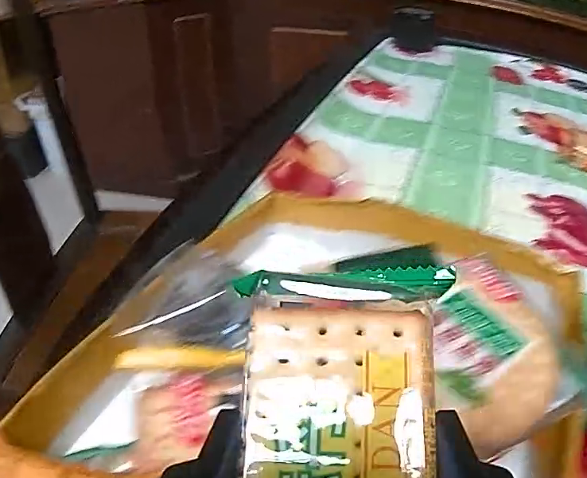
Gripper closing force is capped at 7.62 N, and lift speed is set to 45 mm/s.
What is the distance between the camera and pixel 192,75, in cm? 142.5 cm.
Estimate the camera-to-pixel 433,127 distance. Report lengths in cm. 42.9 cm.
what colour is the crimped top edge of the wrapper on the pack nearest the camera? The crimped top edge is green.
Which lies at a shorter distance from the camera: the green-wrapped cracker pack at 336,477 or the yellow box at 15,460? The green-wrapped cracker pack.
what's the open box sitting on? a table with a fruit-patterned cover
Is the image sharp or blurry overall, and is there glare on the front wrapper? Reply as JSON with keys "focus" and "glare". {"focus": "blurry", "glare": true}
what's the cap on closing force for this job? 7.62 N
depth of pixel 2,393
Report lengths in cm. 50.4 cm.
